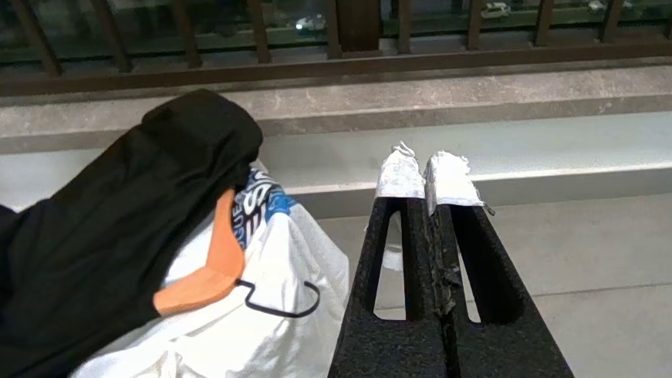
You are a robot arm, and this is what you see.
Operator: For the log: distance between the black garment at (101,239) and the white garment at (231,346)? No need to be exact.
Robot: about 22 centimeters
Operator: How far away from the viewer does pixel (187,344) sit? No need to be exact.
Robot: about 50 centimeters
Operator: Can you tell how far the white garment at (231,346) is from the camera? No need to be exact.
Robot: about 49 centimeters
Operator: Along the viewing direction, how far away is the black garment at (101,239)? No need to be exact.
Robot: about 59 centimeters
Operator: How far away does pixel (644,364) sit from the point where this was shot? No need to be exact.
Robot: about 75 centimeters
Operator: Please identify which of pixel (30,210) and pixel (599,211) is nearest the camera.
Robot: pixel (30,210)
